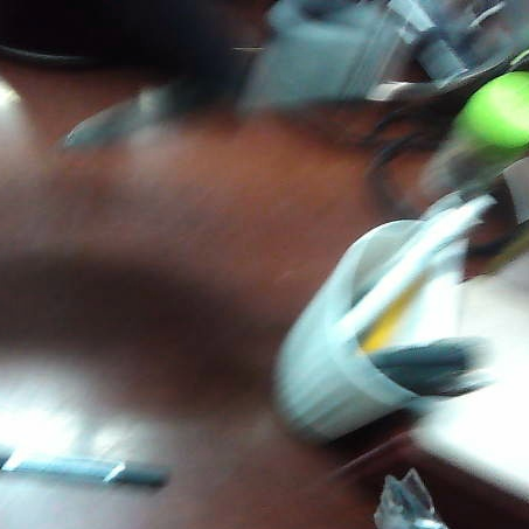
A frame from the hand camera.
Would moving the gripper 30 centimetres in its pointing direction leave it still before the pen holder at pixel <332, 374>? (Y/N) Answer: N
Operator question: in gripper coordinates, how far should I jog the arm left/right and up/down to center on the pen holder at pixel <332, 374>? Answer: right: 5.8 centimetres and down: 8.8 centimetres
